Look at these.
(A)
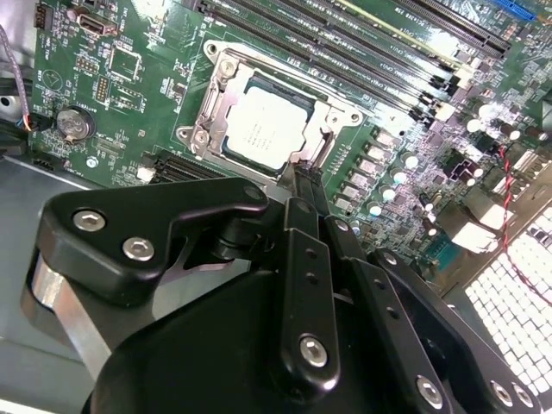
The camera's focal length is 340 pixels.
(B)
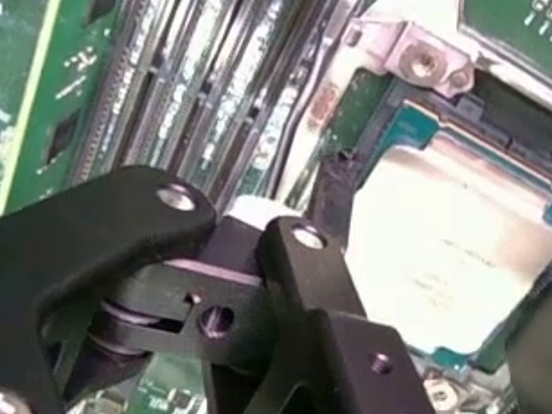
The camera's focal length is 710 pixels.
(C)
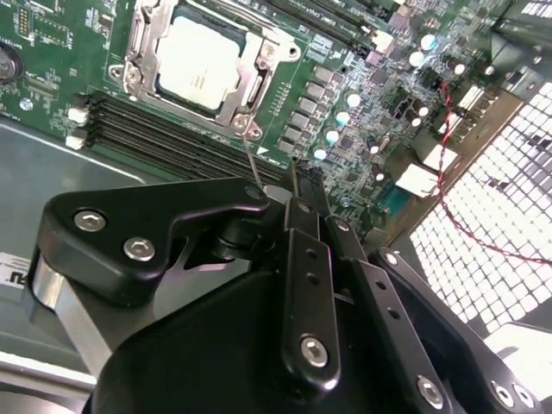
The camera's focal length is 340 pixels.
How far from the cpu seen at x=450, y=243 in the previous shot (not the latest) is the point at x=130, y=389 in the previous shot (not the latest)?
Around 10.0cm
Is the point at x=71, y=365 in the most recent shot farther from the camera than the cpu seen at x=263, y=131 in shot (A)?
No
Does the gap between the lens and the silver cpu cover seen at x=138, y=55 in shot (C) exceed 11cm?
Yes
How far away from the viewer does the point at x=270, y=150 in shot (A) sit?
Around 21.5cm
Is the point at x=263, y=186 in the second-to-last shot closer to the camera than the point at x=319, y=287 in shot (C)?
No
